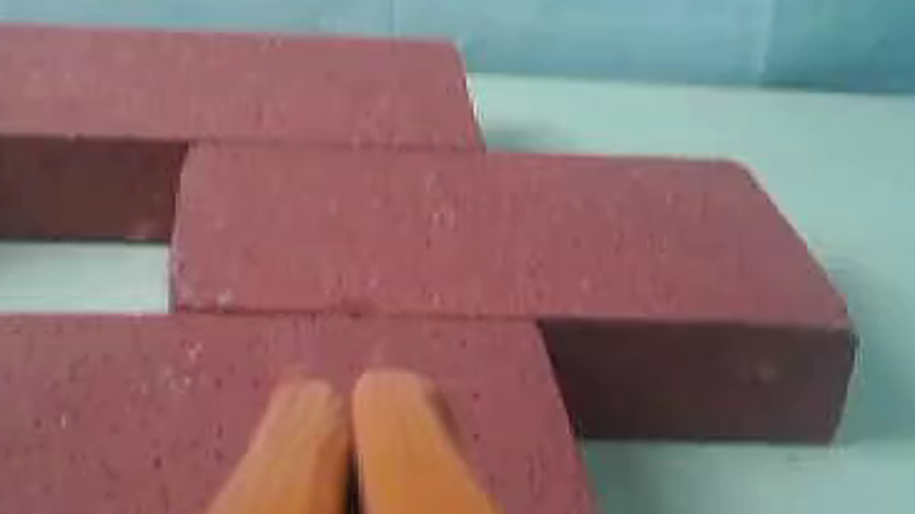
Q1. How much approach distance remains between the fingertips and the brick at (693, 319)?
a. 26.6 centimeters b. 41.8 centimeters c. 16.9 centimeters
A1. a.

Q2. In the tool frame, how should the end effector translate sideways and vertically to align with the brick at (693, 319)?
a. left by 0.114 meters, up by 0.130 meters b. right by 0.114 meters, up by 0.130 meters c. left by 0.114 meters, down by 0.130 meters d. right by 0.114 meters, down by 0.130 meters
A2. d.

